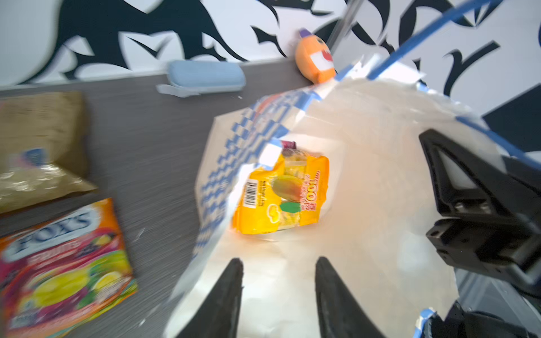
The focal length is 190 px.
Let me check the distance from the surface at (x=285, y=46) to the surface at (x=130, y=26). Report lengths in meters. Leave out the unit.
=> 0.44
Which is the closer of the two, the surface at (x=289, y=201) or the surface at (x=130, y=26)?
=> surface at (x=289, y=201)
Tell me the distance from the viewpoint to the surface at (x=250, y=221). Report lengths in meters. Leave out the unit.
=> 0.30
